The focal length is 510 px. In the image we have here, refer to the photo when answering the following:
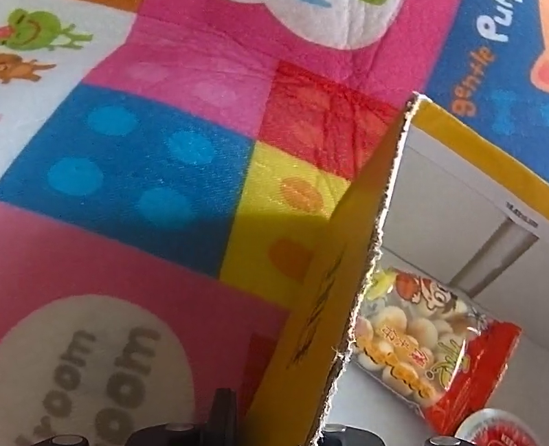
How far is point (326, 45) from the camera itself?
0.329 m

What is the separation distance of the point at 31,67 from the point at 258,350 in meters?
0.206

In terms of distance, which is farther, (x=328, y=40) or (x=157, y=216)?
(x=328, y=40)

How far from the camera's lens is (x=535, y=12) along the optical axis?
323 mm

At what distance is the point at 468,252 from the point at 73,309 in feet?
0.558

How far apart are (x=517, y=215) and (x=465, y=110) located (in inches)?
6.21

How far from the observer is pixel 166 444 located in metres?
0.088

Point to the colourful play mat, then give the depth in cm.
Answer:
[112, 157], 22.0 cm

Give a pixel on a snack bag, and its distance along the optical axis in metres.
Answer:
(428, 343), 0.196 metres

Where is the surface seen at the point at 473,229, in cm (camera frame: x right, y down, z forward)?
(8.9, 0.1, 21.7)

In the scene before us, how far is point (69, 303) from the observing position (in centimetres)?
16.5

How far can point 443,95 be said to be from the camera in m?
0.341

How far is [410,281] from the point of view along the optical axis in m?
0.212

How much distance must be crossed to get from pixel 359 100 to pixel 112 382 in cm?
25.3

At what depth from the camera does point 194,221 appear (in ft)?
0.695

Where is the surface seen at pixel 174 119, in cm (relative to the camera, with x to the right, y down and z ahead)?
(-5.0, -5.3, 25.3)

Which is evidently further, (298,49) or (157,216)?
(298,49)

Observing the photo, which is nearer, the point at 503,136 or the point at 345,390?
the point at 345,390

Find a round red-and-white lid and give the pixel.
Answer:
(503, 439)

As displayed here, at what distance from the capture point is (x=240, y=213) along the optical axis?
22.5cm
